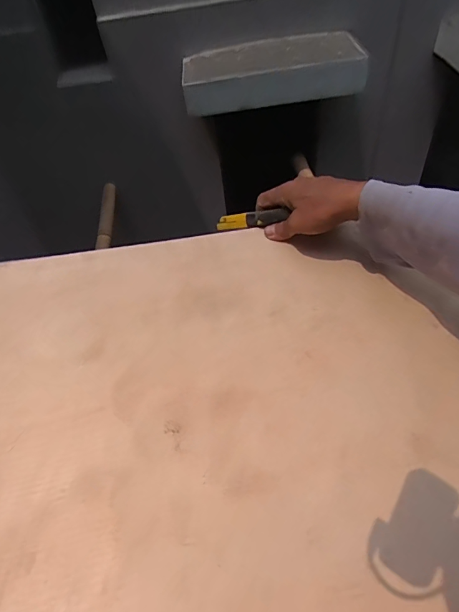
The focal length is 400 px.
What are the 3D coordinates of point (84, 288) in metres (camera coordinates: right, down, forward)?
(-0.165, -0.020, 0.451)

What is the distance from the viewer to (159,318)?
0.455 m

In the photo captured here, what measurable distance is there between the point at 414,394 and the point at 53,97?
178.5cm

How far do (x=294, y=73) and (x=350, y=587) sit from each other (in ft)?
4.824

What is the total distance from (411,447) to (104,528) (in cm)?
33.0

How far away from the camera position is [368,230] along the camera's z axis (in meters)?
0.439

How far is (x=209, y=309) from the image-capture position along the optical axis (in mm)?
476

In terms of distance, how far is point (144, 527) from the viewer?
1.266 feet

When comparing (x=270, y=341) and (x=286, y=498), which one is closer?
(x=286, y=498)

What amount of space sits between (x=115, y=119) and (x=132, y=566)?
172.9 cm

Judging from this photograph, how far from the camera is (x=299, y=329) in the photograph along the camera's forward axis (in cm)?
48.6

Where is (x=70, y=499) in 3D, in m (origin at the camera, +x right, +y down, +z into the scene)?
(-0.157, 0.191, 0.390)

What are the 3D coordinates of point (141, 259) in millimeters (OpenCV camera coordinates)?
(-105, -55, 471)

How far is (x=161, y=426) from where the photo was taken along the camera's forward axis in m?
0.420

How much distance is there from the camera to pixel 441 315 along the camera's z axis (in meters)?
0.480

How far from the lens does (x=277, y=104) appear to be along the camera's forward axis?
1.537 meters

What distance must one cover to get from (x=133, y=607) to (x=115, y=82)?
171.9 centimetres

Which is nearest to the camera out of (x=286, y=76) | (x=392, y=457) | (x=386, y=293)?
(x=392, y=457)

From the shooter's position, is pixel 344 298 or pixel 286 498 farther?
pixel 344 298

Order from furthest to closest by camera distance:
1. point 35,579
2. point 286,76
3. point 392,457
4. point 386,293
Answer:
point 286,76 → point 386,293 → point 392,457 → point 35,579

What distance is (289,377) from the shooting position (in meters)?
0.461

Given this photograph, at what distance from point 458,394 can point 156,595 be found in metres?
0.384

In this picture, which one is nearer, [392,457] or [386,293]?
[392,457]
